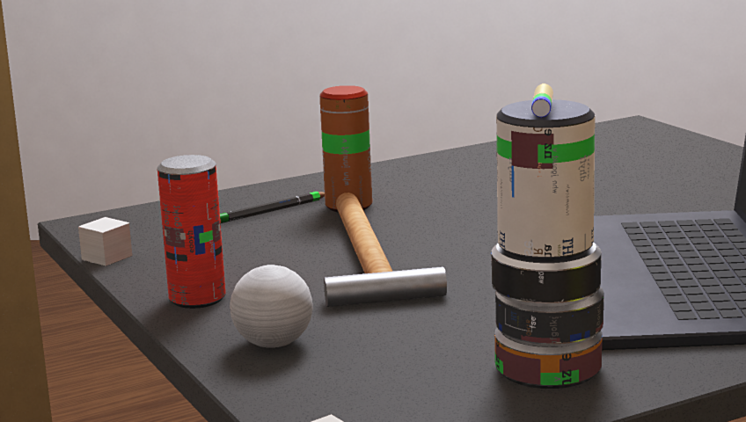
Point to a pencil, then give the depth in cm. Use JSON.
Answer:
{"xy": [270, 207], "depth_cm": 153.1}

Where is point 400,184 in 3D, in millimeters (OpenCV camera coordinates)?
(33, -32, 1621)

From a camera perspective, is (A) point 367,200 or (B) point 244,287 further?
(A) point 367,200

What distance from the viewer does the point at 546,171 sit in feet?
3.330

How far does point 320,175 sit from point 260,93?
2474mm

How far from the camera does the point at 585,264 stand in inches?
41.01

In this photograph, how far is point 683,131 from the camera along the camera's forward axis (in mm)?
1802

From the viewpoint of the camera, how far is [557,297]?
104.0cm

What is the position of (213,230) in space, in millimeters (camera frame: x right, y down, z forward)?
(-145, 18, 1249)

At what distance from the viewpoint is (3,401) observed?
2457mm

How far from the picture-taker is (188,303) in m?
1.258

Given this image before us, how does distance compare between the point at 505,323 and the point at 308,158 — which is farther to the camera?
the point at 308,158

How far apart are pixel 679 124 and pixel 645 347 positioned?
9.439 feet

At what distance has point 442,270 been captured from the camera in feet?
4.134

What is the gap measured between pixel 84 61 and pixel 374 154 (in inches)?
36.61

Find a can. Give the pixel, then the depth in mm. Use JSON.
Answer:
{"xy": [346, 144], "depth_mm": 1494}

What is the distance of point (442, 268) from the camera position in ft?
4.143

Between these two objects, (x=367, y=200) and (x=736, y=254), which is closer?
(x=736, y=254)

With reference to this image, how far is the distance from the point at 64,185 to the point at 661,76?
1.859m
